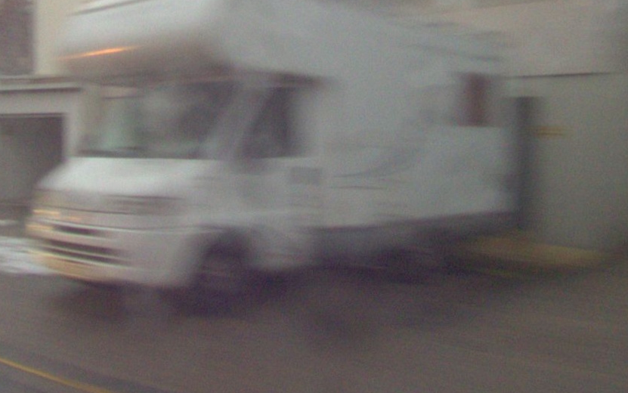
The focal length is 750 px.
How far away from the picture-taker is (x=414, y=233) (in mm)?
8025

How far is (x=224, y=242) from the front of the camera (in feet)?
20.3

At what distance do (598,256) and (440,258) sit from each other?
95.8 inches

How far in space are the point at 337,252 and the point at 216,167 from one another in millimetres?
1563

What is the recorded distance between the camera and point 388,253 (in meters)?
7.74

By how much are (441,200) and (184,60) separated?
3.61 m

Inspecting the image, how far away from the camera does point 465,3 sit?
10.8 m

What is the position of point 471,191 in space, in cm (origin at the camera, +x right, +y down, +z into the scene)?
(180, -7, 909)

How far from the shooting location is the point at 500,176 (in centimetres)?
966

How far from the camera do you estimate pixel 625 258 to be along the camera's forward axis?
9633 mm

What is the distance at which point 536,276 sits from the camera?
33.4 feet

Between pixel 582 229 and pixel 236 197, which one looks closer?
pixel 236 197

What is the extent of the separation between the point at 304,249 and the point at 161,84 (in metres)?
2.07

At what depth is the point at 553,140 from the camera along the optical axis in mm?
10291

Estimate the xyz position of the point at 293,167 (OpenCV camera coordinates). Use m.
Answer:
(-0.19, -0.25, 6.71)

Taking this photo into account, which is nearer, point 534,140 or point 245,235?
point 245,235

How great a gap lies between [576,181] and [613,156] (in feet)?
2.12

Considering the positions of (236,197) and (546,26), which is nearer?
(236,197)

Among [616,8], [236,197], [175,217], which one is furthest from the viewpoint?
[616,8]

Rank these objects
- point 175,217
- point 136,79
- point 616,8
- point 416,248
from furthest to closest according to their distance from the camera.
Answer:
1. point 616,8
2. point 416,248
3. point 136,79
4. point 175,217

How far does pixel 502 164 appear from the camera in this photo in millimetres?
9739

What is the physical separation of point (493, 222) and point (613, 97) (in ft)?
6.91

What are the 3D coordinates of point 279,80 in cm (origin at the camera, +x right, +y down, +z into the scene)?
(-31, -101, 670)
